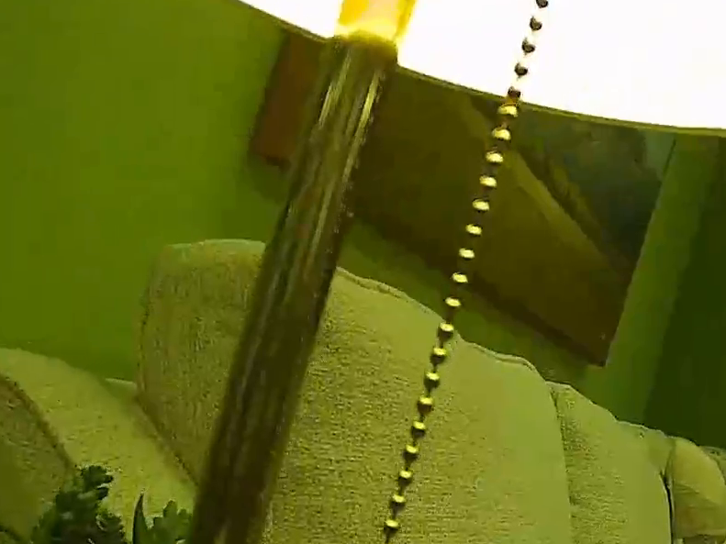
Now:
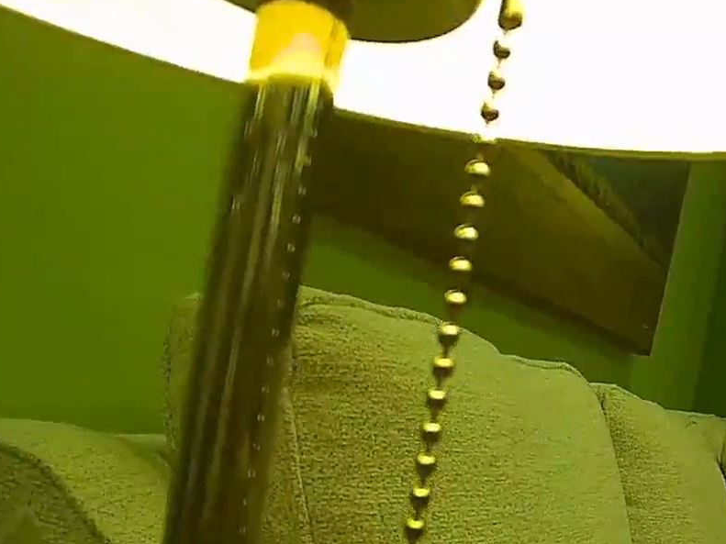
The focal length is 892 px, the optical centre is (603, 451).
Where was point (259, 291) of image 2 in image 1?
moved
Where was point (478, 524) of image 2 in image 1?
[429, 492]
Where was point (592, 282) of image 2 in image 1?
[555, 287]
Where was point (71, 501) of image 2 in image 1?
[42, 424]
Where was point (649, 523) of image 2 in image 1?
[590, 522]
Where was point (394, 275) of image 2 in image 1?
[365, 255]
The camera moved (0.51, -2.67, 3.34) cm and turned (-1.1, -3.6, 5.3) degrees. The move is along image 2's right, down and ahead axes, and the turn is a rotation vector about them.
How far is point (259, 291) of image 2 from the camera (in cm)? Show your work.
Same point in image 1: it moved, so can't triangulate
Depth ≈ 10.8 cm
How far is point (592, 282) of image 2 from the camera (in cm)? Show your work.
Same point in image 1: (555, 287)
Lens distortion: small
Corrected for the turn = (555, 287) rotated by (1.1, 3.6, -5.3) degrees = (595, 272)
Parallax in y = 272 - 282 = -10 px
Pixels from centre = 272 - 451 = -179 px
Depth = (focal length * move down - pixels from centre * move ahead) / parallax = (892 * (-2.67) - (-179) * 3.34) / (-10) = (-2381.64 - (-597.86)) / (-10) = -1783.78 / (-10) = 178.4 cm
